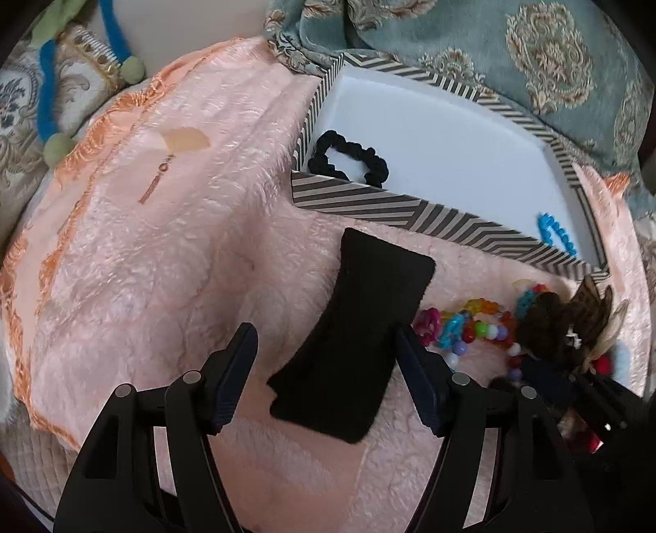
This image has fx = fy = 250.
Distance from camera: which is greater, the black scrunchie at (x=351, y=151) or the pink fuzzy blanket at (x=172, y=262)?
the black scrunchie
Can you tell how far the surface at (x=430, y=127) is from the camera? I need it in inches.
about 9 in
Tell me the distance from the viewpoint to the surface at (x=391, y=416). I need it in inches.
about 5 in
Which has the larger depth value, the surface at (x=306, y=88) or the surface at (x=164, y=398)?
the surface at (x=306, y=88)
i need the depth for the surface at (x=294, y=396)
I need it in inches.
about 4 in
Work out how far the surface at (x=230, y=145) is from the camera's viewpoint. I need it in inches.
about 8 in
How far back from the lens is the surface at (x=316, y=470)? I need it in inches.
about 4 in
